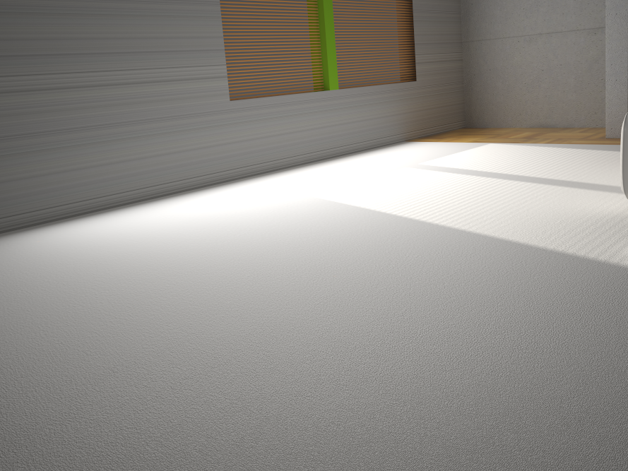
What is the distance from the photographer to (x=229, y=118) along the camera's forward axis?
16.9ft

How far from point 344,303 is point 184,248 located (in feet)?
4.06

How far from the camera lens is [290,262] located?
2834 mm

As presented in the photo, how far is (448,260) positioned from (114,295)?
1395mm

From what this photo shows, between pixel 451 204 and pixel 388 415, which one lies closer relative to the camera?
pixel 388 415

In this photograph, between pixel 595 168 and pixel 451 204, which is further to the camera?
pixel 595 168

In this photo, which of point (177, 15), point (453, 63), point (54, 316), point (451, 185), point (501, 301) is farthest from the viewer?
point (453, 63)

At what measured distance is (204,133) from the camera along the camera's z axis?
4977 mm

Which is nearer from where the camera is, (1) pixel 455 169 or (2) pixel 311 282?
(2) pixel 311 282

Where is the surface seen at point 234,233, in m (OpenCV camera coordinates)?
(-0.43, -0.01, 3.45)

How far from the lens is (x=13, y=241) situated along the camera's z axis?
368cm

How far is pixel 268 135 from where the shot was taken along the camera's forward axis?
5488 mm

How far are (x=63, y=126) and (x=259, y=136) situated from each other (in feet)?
5.77

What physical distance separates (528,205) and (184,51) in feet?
9.25

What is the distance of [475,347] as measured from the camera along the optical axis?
186cm

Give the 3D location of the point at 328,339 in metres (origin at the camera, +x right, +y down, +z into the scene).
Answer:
(0.04, 0.32, 2.00)

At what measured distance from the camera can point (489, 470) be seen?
51.6 inches

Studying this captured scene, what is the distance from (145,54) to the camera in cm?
450

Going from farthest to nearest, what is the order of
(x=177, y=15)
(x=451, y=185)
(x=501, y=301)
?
(x=177, y=15) > (x=451, y=185) > (x=501, y=301)

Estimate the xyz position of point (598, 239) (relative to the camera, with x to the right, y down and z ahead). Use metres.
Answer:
(1.27, 0.02, 2.78)

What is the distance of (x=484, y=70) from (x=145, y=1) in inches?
183

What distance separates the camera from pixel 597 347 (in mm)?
1789

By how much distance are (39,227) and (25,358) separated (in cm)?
220
